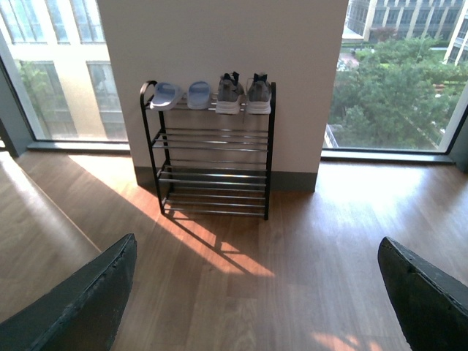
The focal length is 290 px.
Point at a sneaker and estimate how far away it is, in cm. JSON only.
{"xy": [229, 89], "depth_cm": 105.9}
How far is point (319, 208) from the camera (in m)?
1.285
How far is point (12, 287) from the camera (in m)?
0.941
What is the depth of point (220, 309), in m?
0.882
